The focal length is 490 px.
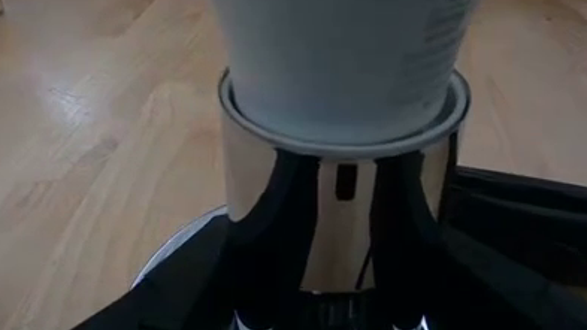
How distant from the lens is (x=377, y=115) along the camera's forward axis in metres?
0.070

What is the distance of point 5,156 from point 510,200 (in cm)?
19.2

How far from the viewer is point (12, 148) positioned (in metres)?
0.201

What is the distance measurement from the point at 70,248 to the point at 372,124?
12.5 cm

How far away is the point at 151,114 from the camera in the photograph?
8.78 inches

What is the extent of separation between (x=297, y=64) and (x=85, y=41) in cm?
26.5

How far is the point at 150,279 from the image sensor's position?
74mm

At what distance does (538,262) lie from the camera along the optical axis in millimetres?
146

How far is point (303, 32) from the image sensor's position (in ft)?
0.200

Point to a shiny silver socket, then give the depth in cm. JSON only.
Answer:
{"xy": [339, 202], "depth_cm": 7.6}

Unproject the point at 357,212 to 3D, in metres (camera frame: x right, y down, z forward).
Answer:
(0.010, 0.008, 0.078)

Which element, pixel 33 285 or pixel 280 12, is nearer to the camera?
pixel 280 12

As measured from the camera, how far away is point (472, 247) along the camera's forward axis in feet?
0.292

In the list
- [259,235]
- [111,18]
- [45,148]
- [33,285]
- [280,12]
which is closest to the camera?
[280,12]

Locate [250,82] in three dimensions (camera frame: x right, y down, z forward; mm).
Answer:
(-7, -12, 72)

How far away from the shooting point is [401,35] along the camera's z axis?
6.1 centimetres

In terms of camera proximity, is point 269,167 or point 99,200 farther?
point 99,200

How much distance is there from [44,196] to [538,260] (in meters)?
0.169
